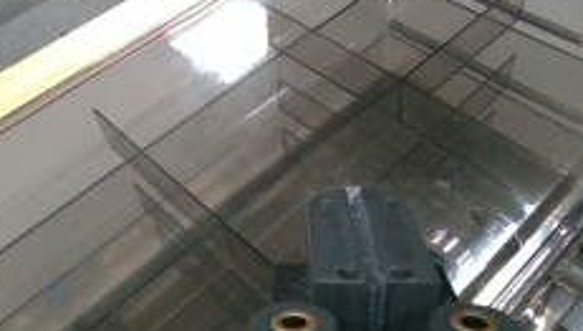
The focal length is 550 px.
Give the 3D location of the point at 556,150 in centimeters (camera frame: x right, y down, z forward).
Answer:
(11.4, -0.6, 23.5)

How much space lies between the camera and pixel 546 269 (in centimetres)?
11.1

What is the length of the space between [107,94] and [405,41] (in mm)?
144

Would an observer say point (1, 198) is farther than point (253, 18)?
No

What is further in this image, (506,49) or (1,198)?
(506,49)

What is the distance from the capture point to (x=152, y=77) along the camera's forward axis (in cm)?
18.4

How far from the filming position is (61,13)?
56.23 inches

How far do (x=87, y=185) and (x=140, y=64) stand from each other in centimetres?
4.5

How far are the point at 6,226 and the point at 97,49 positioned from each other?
0.723 feet

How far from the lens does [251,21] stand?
202 millimetres

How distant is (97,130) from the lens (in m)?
0.179

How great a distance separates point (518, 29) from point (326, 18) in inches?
2.95

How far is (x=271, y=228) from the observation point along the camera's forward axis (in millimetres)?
231

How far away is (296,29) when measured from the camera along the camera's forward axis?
220 mm

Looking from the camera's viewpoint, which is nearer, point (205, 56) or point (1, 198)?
point (1, 198)

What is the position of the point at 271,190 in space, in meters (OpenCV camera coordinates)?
(-0.009, 0.011, 0.242)

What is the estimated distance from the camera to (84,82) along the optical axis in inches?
6.60

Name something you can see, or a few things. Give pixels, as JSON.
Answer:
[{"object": "organizer", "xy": [140, 193]}]
